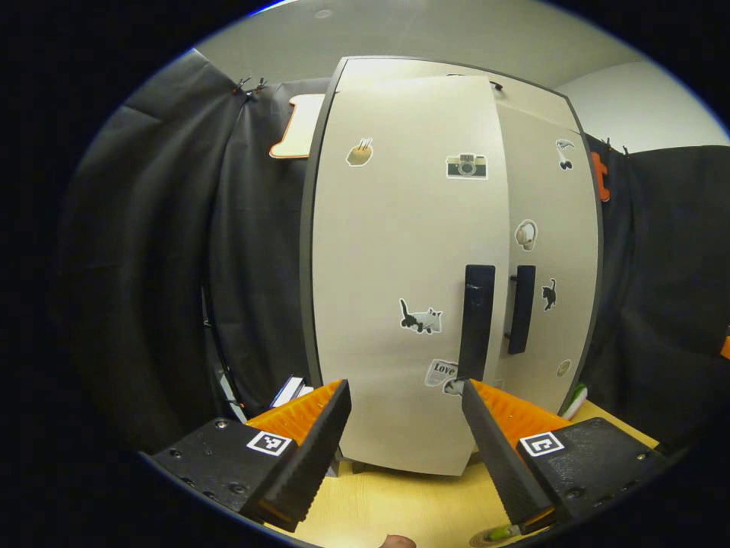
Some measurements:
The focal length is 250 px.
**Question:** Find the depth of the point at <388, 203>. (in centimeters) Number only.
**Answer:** 28

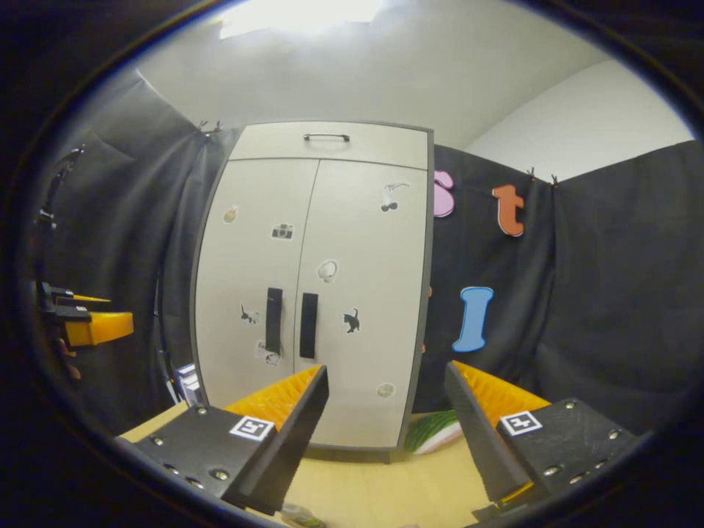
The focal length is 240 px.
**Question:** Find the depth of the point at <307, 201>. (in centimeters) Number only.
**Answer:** 48

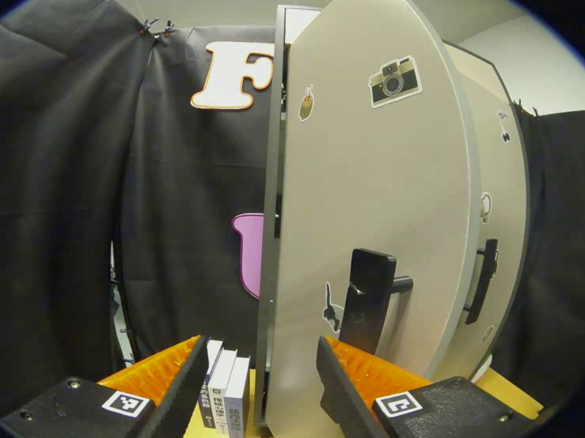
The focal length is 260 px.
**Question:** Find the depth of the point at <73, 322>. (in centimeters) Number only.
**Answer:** 33

